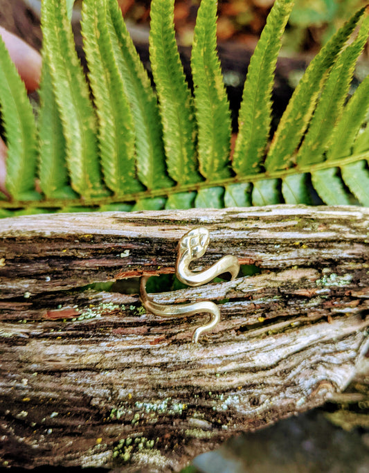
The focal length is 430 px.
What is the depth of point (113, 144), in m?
0.105
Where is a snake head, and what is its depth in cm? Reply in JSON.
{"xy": [194, 242], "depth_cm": 8.8}
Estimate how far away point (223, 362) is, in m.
0.097
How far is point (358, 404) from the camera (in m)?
0.144
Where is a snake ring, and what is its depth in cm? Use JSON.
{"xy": [192, 278], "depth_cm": 8.9}
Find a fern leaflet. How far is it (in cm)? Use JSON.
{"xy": [305, 100], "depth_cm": 10.3}
